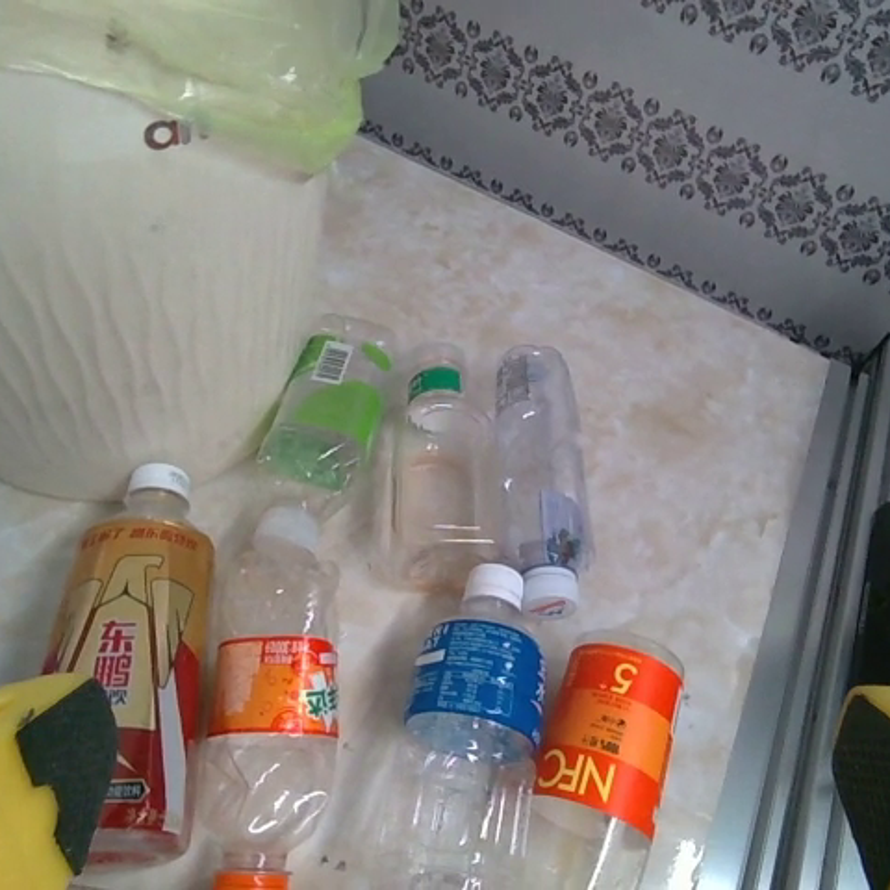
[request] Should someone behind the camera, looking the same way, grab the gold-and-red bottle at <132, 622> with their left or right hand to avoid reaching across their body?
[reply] Left
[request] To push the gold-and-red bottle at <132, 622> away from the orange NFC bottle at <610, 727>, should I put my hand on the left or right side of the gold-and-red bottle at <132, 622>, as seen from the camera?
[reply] Right
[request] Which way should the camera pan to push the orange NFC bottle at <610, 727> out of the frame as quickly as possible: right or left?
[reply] Left
